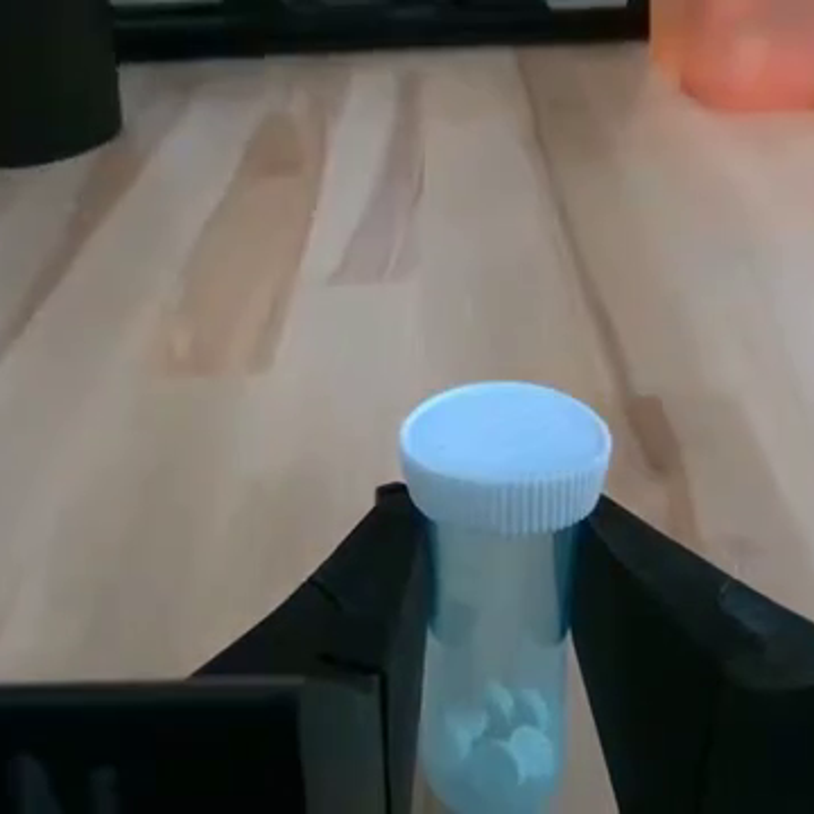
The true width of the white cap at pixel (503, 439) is 2.4 cm.
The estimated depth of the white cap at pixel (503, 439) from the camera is 9.0 cm.
